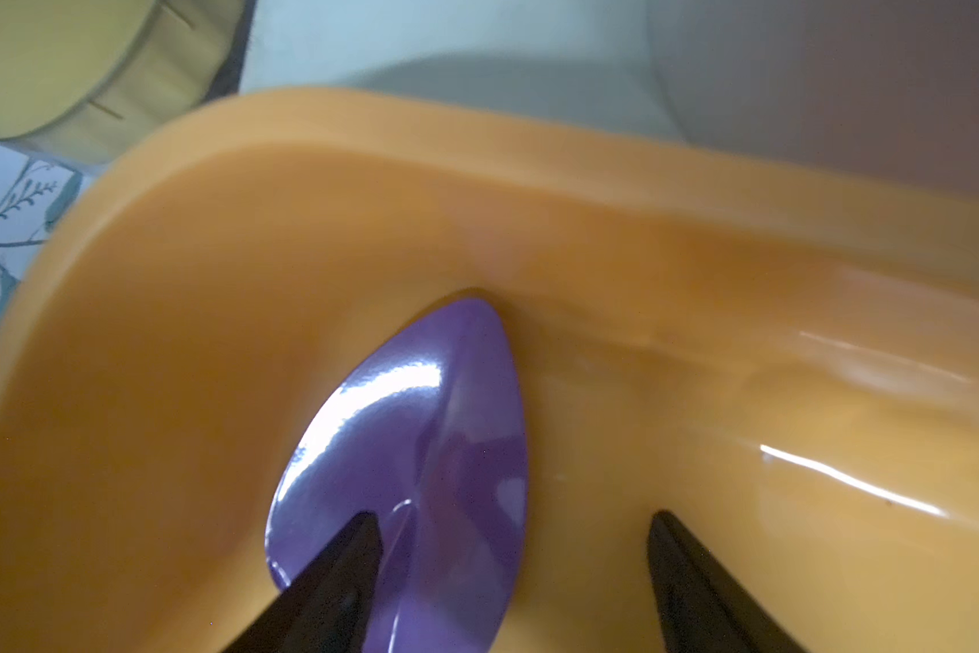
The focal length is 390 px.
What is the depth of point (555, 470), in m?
0.101
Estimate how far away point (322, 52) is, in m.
0.094
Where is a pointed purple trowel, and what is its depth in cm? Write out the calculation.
Pixel: (414, 443)
Opposite edges: (282, 477), (526, 477)
Span in the image = 526 - 282 = 244 px
True span ≈ 6.4 cm
Depth = focal length × true span / span in the image = 390 × 6.4 / 244 = 10.2 cm
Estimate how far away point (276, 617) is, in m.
0.063
